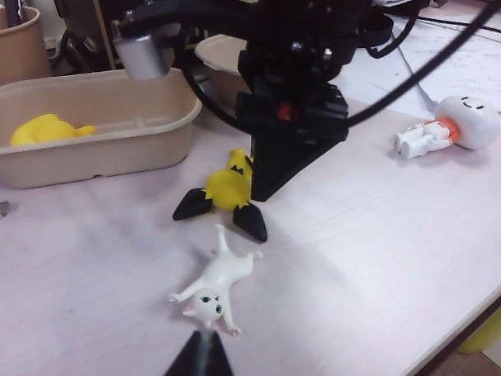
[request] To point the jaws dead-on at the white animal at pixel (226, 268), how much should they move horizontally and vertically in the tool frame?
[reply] 0.3 cm left / 7.5 cm down
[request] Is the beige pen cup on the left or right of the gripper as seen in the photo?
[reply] left
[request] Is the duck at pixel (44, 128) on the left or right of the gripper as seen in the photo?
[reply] left
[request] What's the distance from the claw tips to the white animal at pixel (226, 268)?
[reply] approximately 13.9 cm
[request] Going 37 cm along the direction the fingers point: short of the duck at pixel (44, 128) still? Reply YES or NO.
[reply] NO
